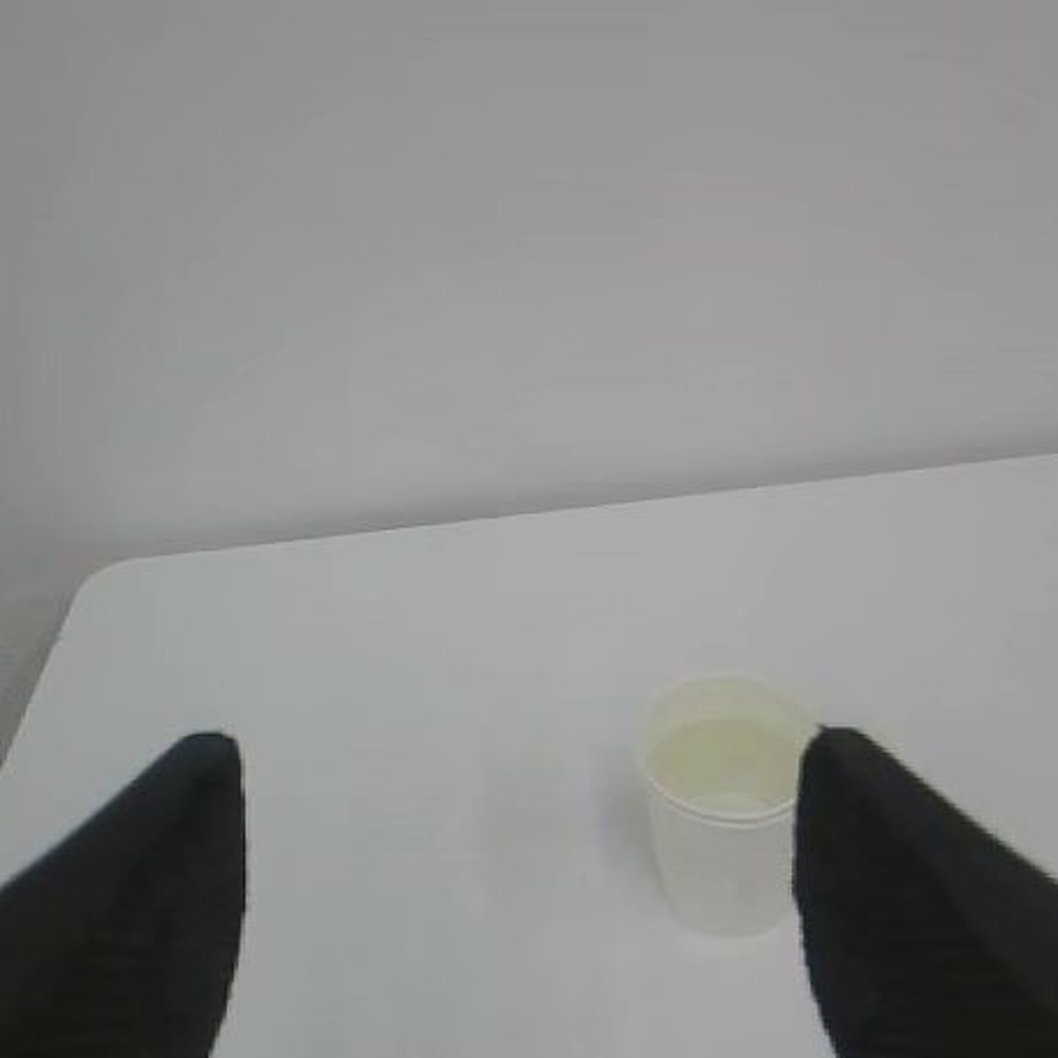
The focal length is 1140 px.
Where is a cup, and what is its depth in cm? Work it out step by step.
Position in the image: (725, 739)
Edge pixels: (701, 929), (738, 678)
Size in pixels = √((738 − 701)² + (929 − 678)²) = 254 px
Real size ≈ 10.0 cm
Depth = focal length × real size / size in pixels = 1140 × 10.0 / 254 = 44.9 cm
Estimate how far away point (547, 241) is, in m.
0.609
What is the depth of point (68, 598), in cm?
75.0
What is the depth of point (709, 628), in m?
0.600
